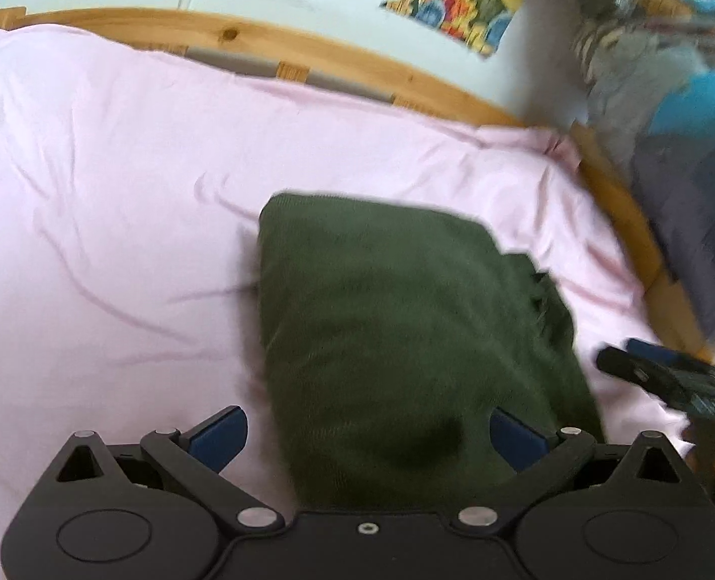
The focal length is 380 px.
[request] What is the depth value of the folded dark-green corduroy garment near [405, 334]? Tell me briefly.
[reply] Roughly 195 millimeters from the viewpoint.
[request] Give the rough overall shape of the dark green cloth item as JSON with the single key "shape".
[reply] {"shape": "roughly rectangular"}
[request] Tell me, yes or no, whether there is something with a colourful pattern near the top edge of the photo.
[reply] Yes, there is.
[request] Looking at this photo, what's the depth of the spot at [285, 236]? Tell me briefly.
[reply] The depth is 247 millimeters.
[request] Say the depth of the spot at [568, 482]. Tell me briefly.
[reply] 67 millimeters from the camera.
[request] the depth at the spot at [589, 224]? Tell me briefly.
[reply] 459 millimeters or so.
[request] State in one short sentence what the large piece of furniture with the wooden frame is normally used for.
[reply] It is normally used for sleeping or resting on.
